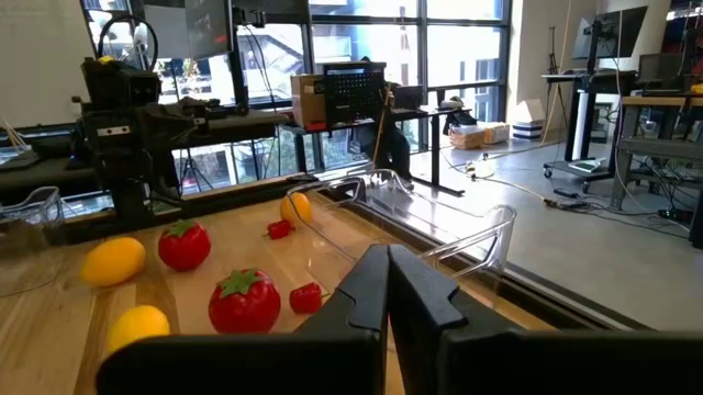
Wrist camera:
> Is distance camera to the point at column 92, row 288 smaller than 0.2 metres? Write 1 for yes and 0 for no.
0
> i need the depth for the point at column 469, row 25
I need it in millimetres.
It's 4898 millimetres away.
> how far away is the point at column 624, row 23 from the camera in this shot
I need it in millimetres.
Close to 2795 millimetres.
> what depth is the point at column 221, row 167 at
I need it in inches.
Somewhere near 139.0 inches.
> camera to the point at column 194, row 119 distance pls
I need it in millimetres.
Estimated at 590 millimetres.
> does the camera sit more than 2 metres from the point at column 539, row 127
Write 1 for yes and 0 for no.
1
